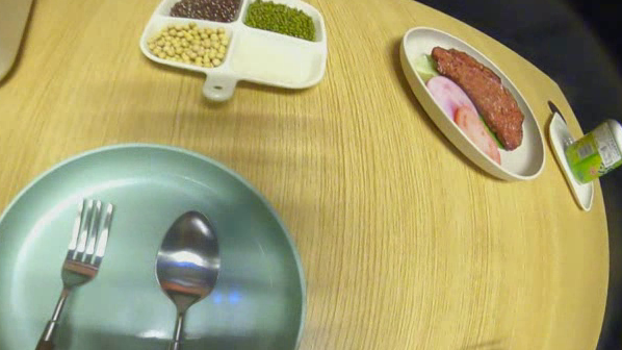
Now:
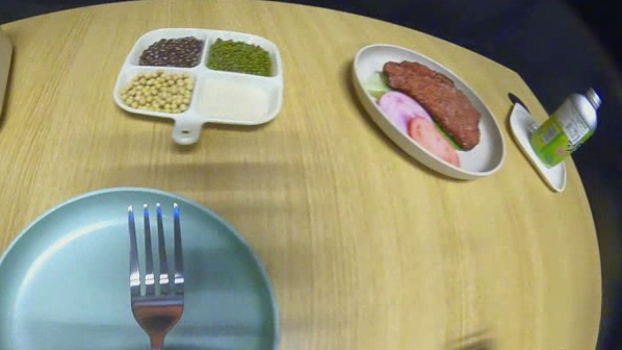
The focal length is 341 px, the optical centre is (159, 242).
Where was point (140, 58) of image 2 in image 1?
[172, 10]
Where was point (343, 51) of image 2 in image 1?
[390, 29]
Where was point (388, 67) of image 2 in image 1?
[437, 51]
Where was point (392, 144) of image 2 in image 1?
[437, 130]
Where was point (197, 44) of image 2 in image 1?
[234, 1]
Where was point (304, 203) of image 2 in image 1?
[340, 180]
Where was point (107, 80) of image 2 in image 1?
[133, 30]
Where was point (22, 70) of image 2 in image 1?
[42, 18]
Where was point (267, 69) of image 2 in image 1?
[310, 34]
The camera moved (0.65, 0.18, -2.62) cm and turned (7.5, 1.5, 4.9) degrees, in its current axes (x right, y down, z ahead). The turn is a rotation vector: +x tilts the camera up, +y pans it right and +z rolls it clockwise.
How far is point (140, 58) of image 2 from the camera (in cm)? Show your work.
Match in image 1: (172, 10)
Lens distortion: too large to triangulate
Depth ~ 33.1 cm
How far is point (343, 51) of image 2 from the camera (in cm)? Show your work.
Match in image 1: (390, 29)
Lens distortion: too large to triangulate
Depth ~ 31.9 cm
